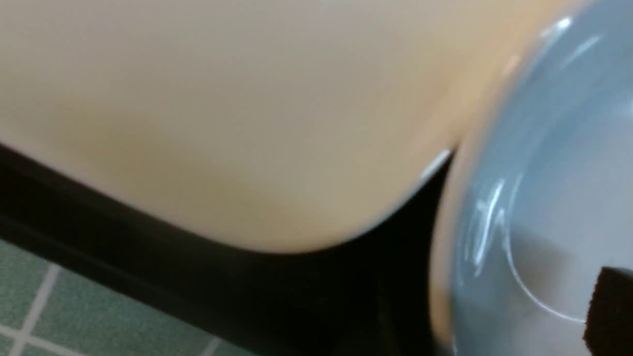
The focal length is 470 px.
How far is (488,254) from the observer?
0.131m

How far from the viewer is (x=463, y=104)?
0.107m

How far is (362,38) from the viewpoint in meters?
0.105

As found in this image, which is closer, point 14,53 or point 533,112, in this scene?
point 14,53

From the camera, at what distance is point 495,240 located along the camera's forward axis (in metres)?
0.131

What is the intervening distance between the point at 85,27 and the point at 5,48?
0.016 m

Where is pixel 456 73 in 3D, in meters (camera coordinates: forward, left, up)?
(0.108, -0.032, 0.024)

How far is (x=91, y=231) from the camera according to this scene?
115mm

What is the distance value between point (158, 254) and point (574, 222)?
11.4 centimetres

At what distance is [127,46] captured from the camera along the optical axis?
98 millimetres

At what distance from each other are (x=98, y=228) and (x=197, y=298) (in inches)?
1.20

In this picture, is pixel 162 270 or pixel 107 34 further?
pixel 162 270

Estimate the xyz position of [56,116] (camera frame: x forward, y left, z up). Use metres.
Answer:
(0.098, 0.054, 0.013)

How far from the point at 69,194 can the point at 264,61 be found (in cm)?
5.6

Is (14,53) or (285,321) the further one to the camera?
(285,321)

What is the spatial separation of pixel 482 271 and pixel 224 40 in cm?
9.1

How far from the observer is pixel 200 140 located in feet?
0.339

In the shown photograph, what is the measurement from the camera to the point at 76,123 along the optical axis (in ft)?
0.325

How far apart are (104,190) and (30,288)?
0.134 feet

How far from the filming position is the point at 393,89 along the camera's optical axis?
0.107 meters

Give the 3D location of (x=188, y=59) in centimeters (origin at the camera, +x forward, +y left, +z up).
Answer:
(10.1, 2.7, 2.5)
